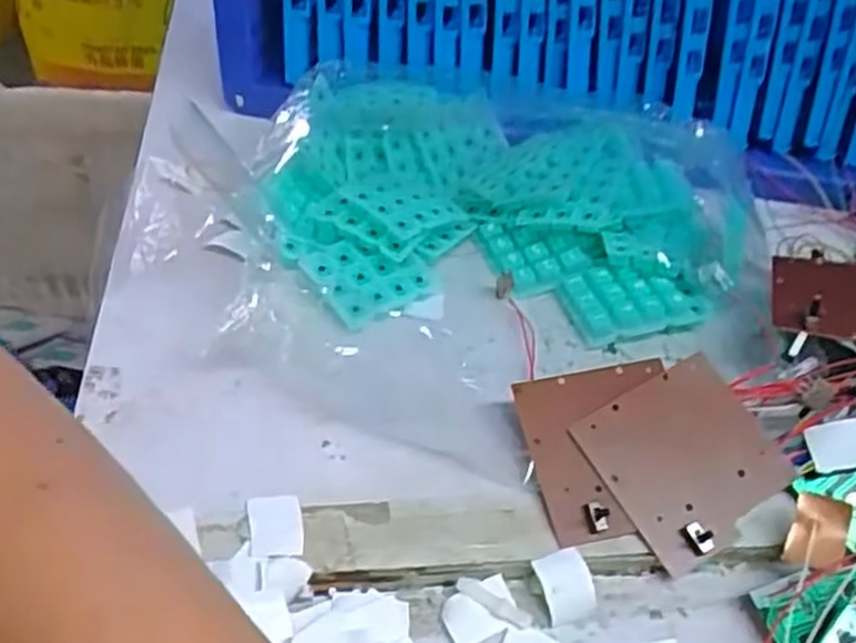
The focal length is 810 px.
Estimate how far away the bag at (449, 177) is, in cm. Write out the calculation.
Edges: (256, 191), (746, 227)
True size ≈ 26.8 cm
Apparent size = √((746 - 256)² + (227 - 191)²) = 491 px
Distance = focal length · true size / apparent size = 810 · 26.8 / 491 = 44.2 cm
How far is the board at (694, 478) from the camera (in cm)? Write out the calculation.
Edges: (623, 393), (731, 541)
True size ≈ 7.8 cm
Apparent size = √((731 - 623)² + (541 - 393)²) = 183 px
Distance = focal length · true size / apparent size = 810 · 7.8 / 183 = 34.5 cm
